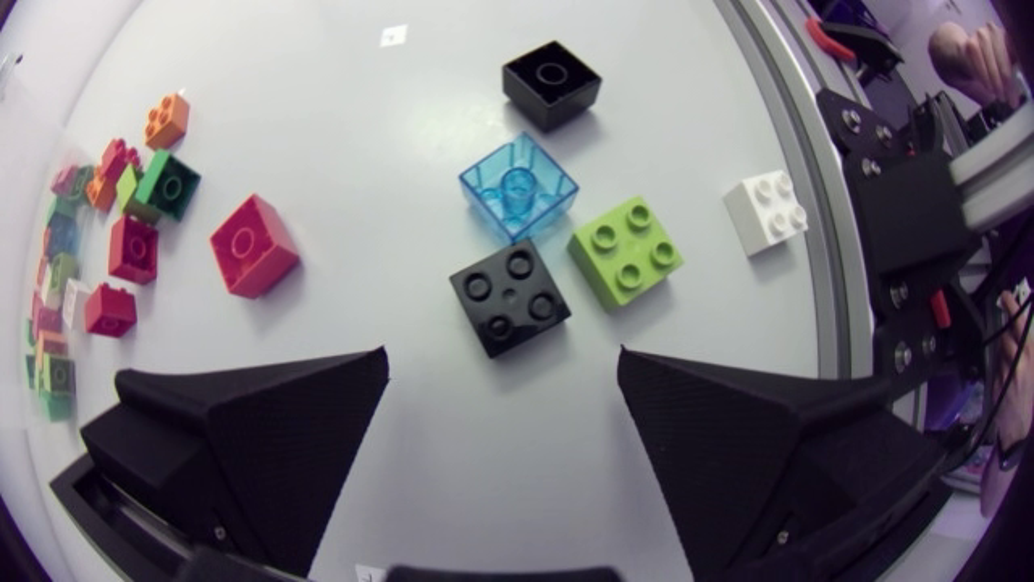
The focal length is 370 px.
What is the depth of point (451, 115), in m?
0.162
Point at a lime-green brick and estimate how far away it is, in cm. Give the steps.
Location: (622, 251)
Edge pixels: (600, 216), (646, 289)
Apparent size = sqrt((646 - 600)^2 + (289 - 216)^2) = 86 px
True size ≈ 3.0 cm
Distance from the camera = focal length * true size / apparent size = 370 * 3.0 / 86 = 12.9 cm
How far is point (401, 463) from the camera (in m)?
0.126
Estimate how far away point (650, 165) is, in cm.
15.5
